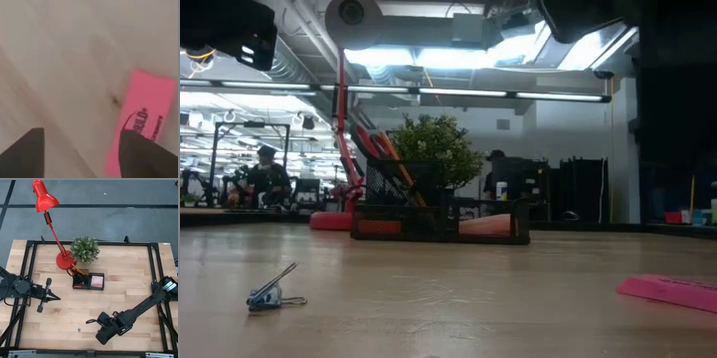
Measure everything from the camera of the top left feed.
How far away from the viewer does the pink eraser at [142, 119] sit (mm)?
148 mm
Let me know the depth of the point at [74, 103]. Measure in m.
0.16 m
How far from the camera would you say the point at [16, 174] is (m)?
0.07 m
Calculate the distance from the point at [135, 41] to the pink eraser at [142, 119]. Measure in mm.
34 mm
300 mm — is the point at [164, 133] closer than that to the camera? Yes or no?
Yes
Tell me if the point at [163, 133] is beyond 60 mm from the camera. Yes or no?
Yes
